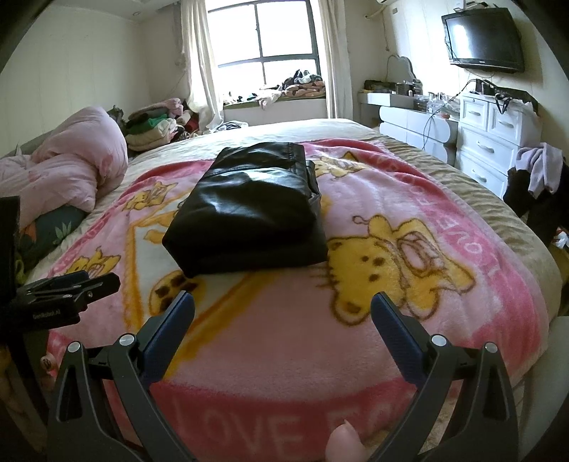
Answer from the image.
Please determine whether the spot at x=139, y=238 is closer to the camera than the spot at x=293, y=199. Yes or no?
no
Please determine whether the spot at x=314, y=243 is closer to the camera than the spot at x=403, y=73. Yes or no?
yes
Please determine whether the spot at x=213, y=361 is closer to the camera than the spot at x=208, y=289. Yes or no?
yes
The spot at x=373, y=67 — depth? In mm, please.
Looking through the camera, the spot at x=373, y=67 is about 2090 mm away.
